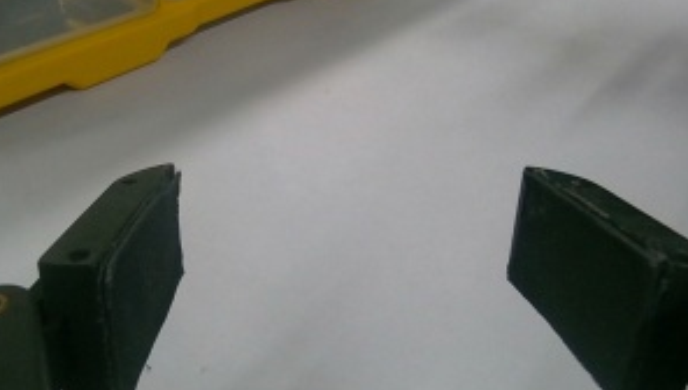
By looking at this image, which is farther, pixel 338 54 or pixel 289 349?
pixel 338 54

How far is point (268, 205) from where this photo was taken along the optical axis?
0.709ft

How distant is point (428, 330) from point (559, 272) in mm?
100

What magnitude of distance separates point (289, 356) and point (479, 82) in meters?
0.22

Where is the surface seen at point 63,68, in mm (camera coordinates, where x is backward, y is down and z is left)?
(-232, -61, 136)

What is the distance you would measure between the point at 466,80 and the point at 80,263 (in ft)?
0.94

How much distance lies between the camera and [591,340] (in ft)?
0.28

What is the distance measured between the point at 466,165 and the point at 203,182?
129mm

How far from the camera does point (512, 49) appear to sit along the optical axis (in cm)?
35.4

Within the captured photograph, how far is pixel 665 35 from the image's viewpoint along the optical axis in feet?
1.33

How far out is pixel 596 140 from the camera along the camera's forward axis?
0.29 metres

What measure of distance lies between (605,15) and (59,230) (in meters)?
0.42

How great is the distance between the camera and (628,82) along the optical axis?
346 millimetres

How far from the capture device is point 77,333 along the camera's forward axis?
67mm

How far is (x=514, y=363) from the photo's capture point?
184mm

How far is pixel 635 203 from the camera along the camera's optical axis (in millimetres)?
261

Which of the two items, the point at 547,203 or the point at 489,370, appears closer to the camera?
the point at 547,203

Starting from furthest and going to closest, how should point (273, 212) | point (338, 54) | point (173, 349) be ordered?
point (338, 54)
point (273, 212)
point (173, 349)

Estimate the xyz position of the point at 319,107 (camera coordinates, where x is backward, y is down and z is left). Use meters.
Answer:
(-0.273, -0.047, 0.014)

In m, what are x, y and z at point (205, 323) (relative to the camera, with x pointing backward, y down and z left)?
(-0.171, 0.045, 0.048)

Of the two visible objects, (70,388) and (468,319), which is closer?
(70,388)

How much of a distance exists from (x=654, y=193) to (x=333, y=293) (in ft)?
0.59

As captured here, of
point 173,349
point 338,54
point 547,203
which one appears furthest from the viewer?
point 338,54
